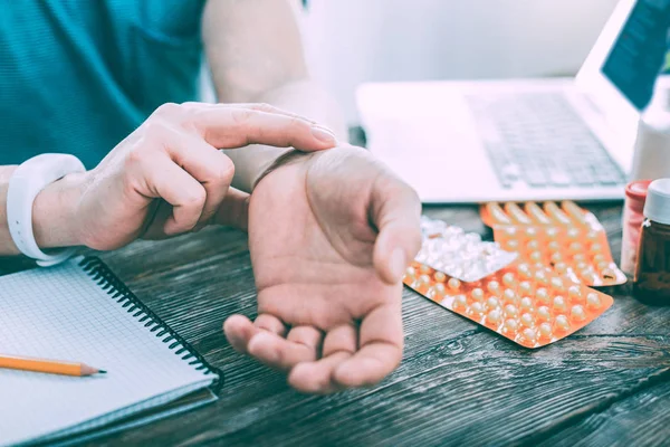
Operator: How far away does the orange blister pack at pixel (515,302) sit from the point where this was shot?
Robot: 61.0cm
Operator: Estimate how far from the lens the laptop keyboard at pixel (542,142) is.
Robot: 83.5cm
Operator: Find the real distance, not the image one, between the white wristwatch at pixel (26,198) and the pill bottle at pixel (632,224).
Robot: 40.8cm
Operator: the depth at the white wristwatch at pixel (26,198)?
Robot: 64.4cm
Operator: What is the distance between the camera and the pill bottle at pixel (632,224)?
Robot: 65.2cm
Operator: what depth is the silver blister pack at pixel (459,251) at
Robot: 66.4cm
Operator: Say how far the orange blister pack at pixel (515,302) is from the laptop keyboard at pixel (542,142).
Robot: 26.3cm
